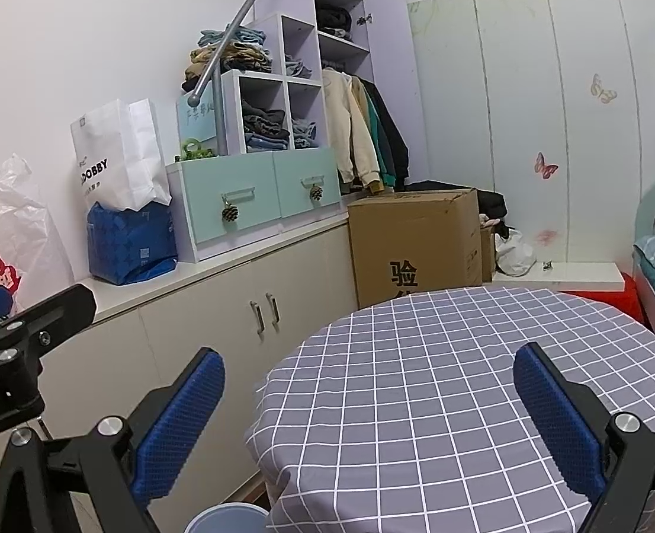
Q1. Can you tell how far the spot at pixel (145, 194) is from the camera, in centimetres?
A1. 87.6 cm.

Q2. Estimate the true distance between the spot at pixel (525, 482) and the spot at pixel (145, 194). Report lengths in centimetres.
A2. Estimated: 98.4 cm.

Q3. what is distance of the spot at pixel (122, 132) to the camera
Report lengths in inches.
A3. Somewhere near 33.3 in.

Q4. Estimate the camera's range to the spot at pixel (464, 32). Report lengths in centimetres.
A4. That's 154.0 cm.

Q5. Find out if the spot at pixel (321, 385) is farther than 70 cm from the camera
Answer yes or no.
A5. no

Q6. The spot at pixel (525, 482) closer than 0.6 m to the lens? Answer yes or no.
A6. yes

